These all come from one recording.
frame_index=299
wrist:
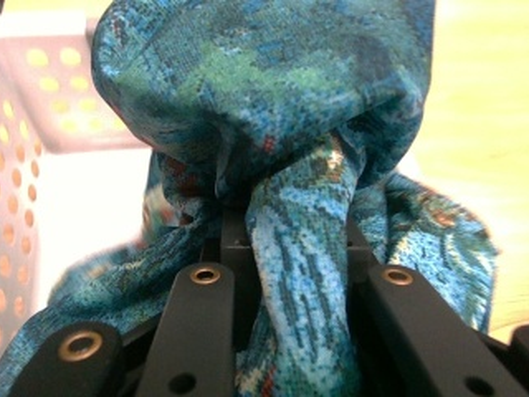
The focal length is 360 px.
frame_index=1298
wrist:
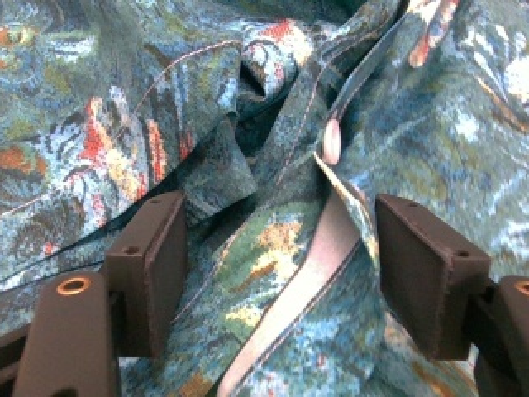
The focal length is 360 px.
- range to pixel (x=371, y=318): 3.3 in
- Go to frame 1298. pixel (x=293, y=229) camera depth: 3.5 in
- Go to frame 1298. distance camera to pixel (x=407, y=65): 4.4 in
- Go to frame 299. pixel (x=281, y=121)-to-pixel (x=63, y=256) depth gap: 3.8 in
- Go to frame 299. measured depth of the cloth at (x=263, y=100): 3.0 in
